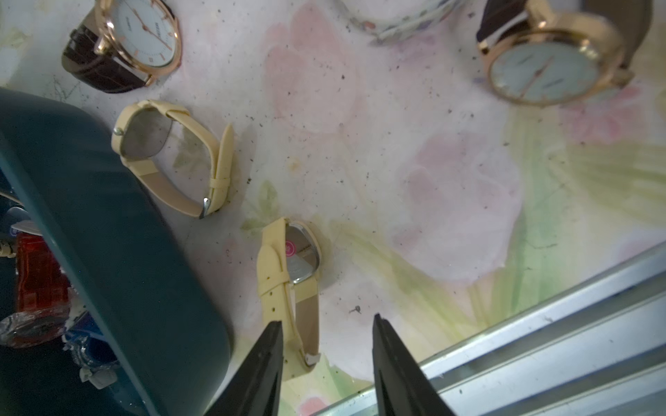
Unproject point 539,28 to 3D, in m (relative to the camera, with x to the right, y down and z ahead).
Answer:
(0.070, -0.054, 0.077)

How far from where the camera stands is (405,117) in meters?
0.124

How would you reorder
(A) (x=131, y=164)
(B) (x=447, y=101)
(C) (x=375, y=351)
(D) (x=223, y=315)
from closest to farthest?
(C) (x=375, y=351)
(B) (x=447, y=101)
(A) (x=131, y=164)
(D) (x=223, y=315)

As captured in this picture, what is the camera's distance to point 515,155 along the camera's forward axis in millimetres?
115

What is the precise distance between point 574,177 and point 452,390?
12.7 centimetres

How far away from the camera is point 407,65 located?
120mm

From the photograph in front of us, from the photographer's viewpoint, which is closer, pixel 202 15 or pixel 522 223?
pixel 522 223

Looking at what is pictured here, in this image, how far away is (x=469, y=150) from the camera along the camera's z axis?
11.9 cm

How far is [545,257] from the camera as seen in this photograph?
11.8 cm

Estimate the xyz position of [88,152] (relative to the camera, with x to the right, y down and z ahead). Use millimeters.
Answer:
(-146, -28, 142)

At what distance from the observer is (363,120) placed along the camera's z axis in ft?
0.424

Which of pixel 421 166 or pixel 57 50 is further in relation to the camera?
pixel 57 50

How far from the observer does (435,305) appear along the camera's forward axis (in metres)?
0.134

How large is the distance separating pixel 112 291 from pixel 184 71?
0.126m

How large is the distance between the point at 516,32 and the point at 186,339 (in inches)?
8.06

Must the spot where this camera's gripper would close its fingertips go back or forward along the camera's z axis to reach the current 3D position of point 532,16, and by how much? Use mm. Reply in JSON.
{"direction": "back", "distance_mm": 18}

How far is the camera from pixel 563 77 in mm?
86

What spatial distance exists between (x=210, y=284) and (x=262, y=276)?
0.076 meters

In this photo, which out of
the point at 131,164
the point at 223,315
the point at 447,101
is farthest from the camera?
the point at 223,315

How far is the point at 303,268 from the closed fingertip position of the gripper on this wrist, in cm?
5.1

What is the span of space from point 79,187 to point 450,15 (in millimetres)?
208

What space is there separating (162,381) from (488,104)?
0.201 meters

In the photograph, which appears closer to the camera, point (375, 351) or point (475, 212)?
point (375, 351)

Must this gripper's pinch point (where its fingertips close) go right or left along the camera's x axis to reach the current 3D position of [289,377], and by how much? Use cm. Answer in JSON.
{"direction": "left", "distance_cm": 1.7}

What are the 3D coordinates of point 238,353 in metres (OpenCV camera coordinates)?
(-0.066, 0.104, 0.172)

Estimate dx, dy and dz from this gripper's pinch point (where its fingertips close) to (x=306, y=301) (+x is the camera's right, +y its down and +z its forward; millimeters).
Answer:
(-13, 2, 38)

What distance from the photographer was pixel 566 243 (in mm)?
115
